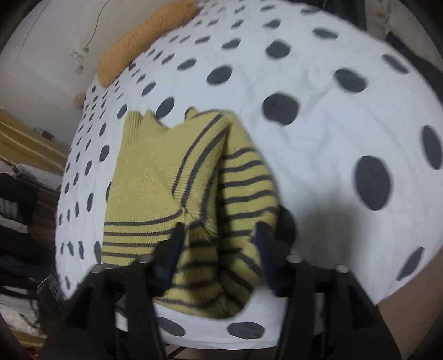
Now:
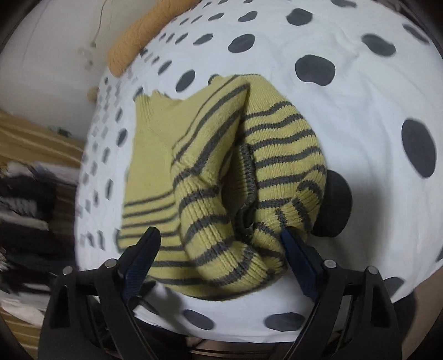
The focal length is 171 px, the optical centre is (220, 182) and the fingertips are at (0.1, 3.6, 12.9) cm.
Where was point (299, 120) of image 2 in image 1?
[258, 166]
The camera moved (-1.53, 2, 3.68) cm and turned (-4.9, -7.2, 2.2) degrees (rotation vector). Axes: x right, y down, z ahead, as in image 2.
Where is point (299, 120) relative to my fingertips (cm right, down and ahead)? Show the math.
Match in image 1: (258, 166)
Lens distortion: too large to triangulate
Estimated depth ≈ 15.7 cm
Right of the camera ≈ 8.4 cm
Down from the camera ≈ -6.5 cm
Offset = (right, down, depth) - fingertips = (8.4, -6.5, 15.7) - (0.1, 3.6, 12.9) = (8.3, -10.1, 2.8) cm
If I closed now, would that point be between the fingertips? no
